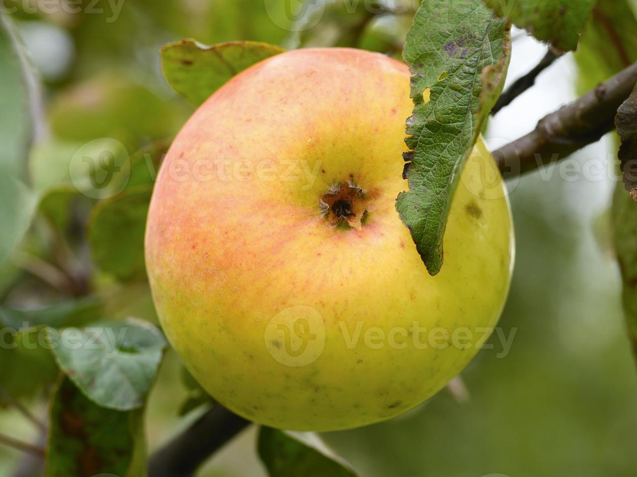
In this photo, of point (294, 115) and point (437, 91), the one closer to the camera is point (437, 91).
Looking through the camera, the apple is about 19.6 cm away.
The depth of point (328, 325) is 18.9 cm.
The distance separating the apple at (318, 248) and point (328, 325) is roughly 1.7 cm.
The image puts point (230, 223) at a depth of 19.6 cm.
